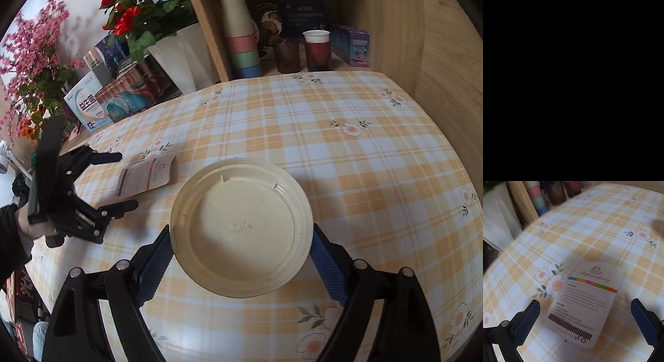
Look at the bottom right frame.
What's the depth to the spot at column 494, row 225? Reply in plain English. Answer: Roughly 23.8 cm.
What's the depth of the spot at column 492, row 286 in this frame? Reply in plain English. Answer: It's roughly 20.7 cm from the lens.
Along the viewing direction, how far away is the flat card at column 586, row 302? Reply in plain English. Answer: Somewhere near 12.6 cm.
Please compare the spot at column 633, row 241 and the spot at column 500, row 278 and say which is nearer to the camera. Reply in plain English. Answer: The spot at column 633, row 241 sits closer.
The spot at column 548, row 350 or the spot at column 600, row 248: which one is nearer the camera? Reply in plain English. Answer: The spot at column 548, row 350 is in front.
